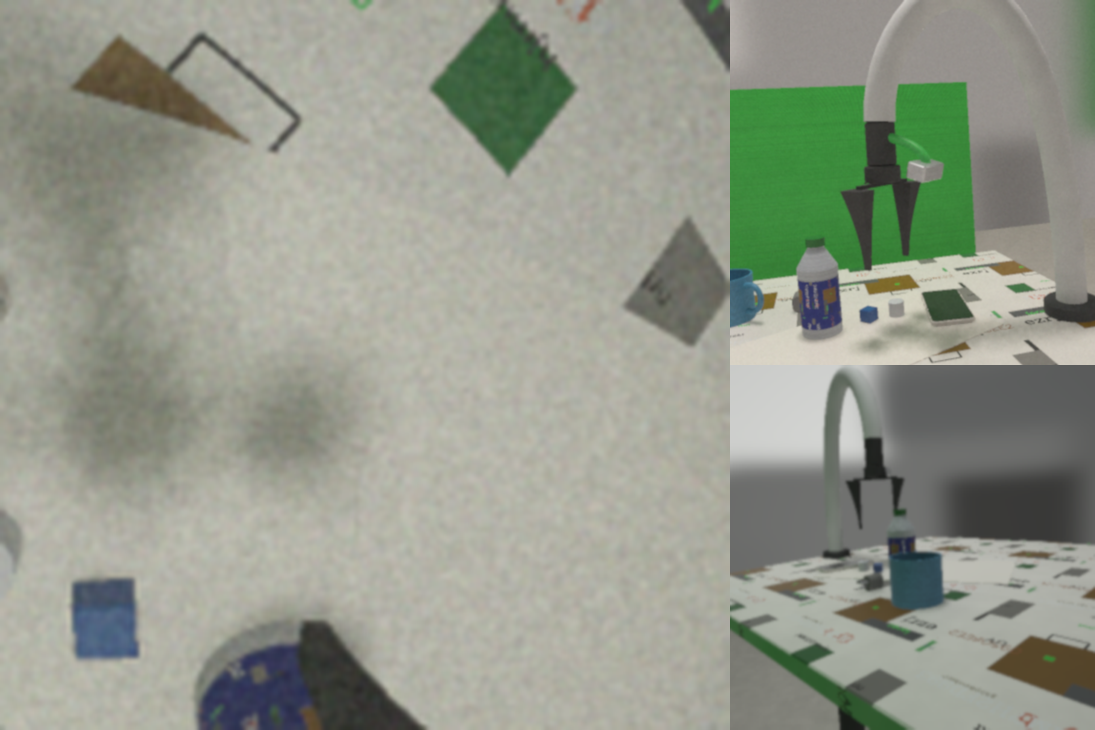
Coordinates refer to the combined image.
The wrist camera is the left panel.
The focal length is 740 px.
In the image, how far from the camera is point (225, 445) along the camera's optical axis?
242 mm

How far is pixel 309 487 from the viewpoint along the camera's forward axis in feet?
0.836

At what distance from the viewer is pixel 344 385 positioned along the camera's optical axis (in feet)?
0.827

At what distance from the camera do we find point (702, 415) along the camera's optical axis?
12.27 inches

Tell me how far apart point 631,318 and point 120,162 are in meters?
0.200

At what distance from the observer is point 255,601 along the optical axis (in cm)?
25.7

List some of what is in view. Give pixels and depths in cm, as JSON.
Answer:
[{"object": "block", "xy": [103, 618], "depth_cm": 21.7}]

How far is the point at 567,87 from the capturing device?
26.4cm

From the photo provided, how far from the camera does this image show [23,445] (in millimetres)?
219

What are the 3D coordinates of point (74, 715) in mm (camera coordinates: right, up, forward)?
(-104, -134, 242)

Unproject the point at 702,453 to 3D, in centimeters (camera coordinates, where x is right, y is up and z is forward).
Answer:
(15.7, -3.4, 31.6)

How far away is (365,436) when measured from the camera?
0.258 meters
